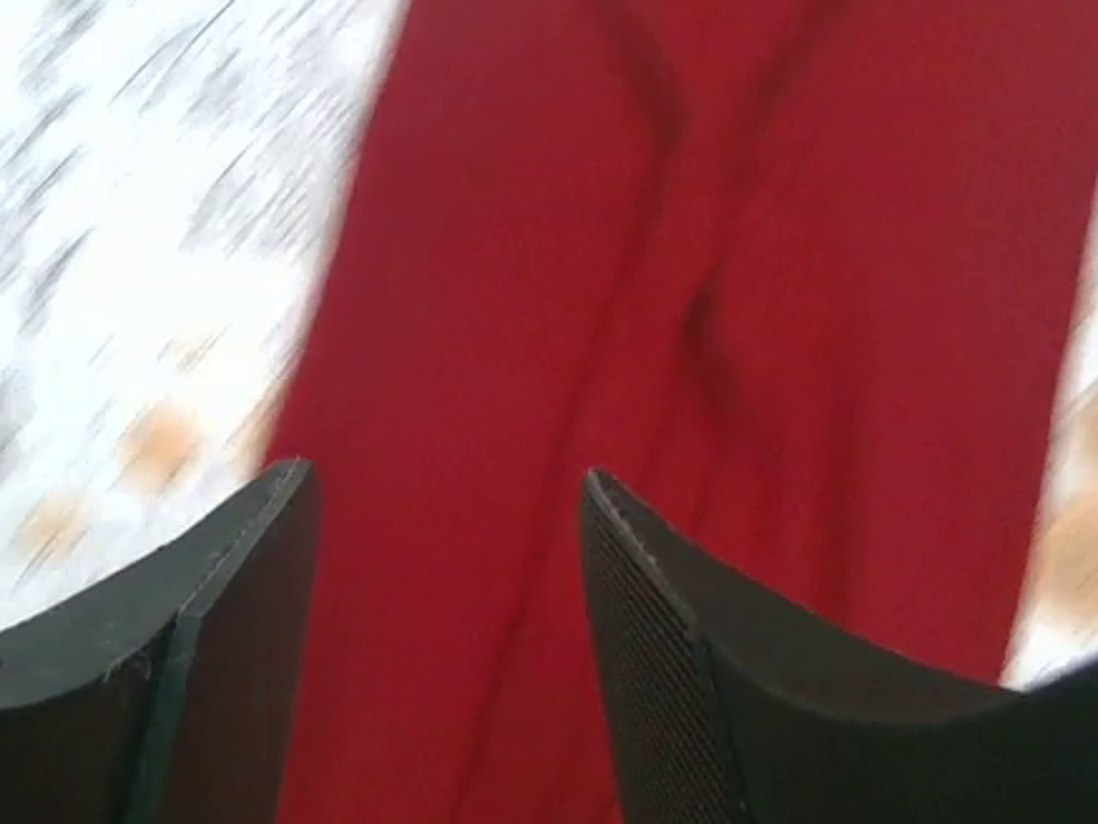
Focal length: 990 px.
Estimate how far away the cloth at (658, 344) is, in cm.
29.4
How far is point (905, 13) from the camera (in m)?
0.303
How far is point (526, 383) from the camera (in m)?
0.285
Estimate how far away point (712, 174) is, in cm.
29.4
